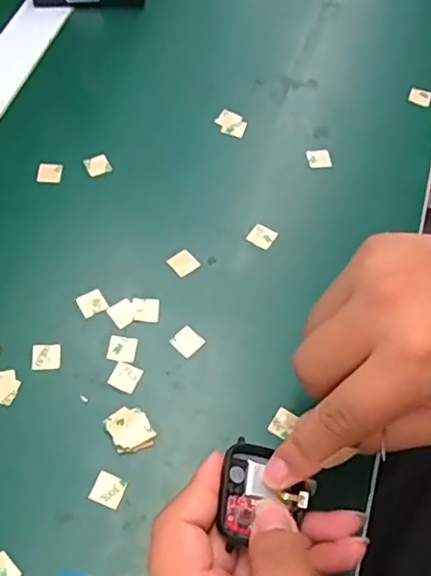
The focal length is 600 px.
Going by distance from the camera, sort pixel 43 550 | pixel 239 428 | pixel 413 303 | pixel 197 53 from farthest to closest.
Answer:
1. pixel 197 53
2. pixel 239 428
3. pixel 43 550
4. pixel 413 303

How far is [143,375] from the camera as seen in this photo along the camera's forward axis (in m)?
0.33

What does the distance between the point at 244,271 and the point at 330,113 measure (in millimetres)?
155

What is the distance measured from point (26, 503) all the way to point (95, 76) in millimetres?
310

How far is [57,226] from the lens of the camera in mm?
383

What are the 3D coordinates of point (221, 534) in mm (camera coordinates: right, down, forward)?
(3, 104, 248)

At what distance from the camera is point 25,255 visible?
36.9 cm

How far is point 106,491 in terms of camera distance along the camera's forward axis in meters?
0.30

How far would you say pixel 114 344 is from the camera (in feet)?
1.12

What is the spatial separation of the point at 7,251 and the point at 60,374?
9.1cm

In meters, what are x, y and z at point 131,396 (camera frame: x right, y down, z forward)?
(-0.046, 0.059, 0.324)

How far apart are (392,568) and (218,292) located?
0.18 meters

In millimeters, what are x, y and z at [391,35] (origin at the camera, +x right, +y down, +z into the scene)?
(136, -196, 497)

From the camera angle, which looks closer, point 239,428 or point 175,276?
point 239,428

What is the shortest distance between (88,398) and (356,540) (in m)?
0.15

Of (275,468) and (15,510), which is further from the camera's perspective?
(15,510)

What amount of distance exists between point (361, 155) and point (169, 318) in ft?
0.61

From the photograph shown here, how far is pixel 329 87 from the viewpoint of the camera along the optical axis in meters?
0.46

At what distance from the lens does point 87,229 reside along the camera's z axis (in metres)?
0.38

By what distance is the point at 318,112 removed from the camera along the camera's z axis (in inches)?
17.79

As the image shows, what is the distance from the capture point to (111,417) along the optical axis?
0.31m

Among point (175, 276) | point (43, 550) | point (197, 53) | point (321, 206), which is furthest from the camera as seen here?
point (197, 53)

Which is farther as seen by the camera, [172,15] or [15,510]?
[172,15]
